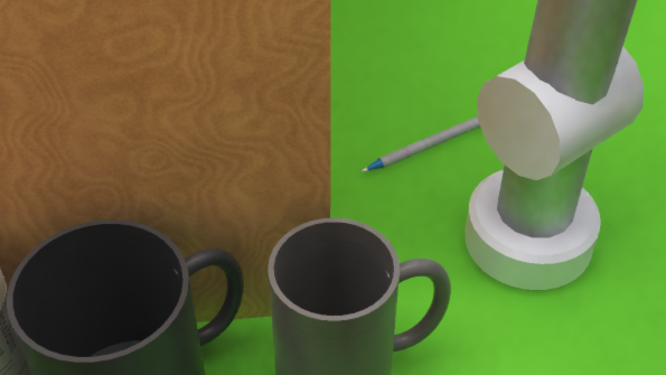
[INFO] the mug seen at x=347, y=349 distance from the pen seen at x=424, y=144 (m): 0.257
[INFO] distance camera to the mug seen at x=347, y=349 (m): 0.509
[INFO] the point at x=160, y=238 camera depth (m): 0.527
[INFO] more remote of the pen seen at x=424, y=144 and the point at x=333, y=330: pen seen at x=424, y=144
[INFO] camera depth of the point at x=456, y=63 (m): 0.806
